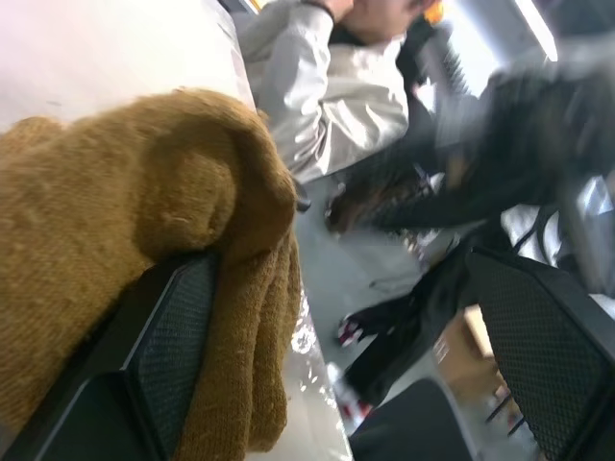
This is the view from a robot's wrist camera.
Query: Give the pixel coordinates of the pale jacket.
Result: (x=326, y=87)
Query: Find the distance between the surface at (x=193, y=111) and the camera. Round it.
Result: 0.07 metres
